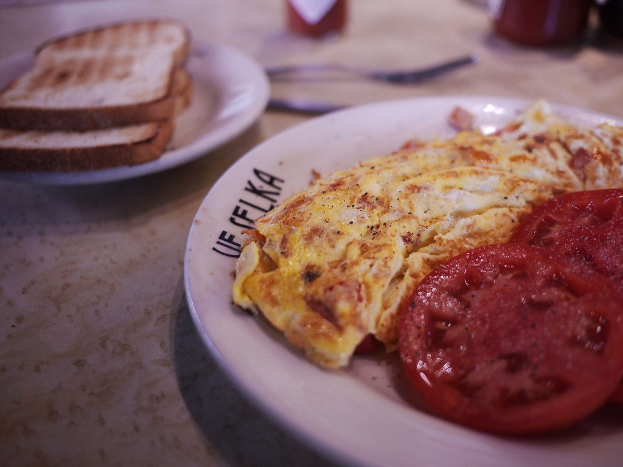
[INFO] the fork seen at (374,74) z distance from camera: 467 mm
